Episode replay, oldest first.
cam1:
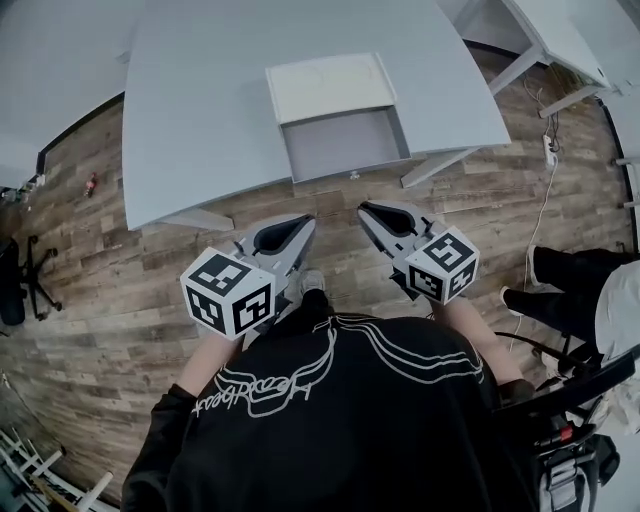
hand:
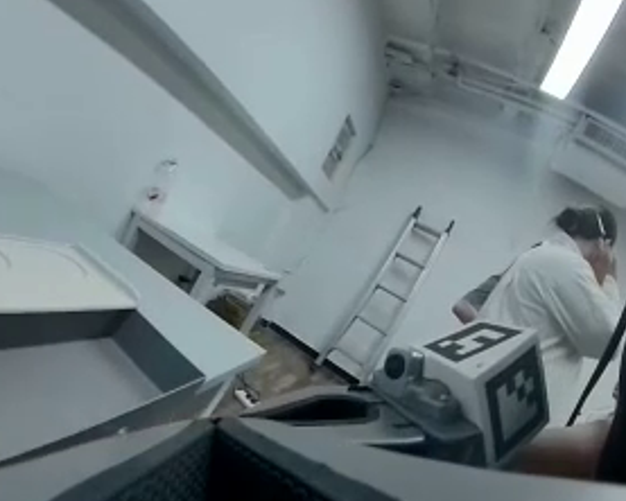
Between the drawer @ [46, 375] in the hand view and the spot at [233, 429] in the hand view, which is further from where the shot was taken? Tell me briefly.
The drawer @ [46, 375] in the hand view, it's more distant.
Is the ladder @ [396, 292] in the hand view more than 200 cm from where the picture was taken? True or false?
True
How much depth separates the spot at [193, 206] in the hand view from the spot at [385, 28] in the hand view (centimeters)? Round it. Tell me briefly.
79 cm more distance.
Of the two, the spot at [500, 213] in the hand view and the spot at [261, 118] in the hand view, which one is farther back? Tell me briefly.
The spot at [500, 213] in the hand view lies farther out.
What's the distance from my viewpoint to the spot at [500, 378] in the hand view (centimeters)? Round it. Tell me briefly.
18 cm.
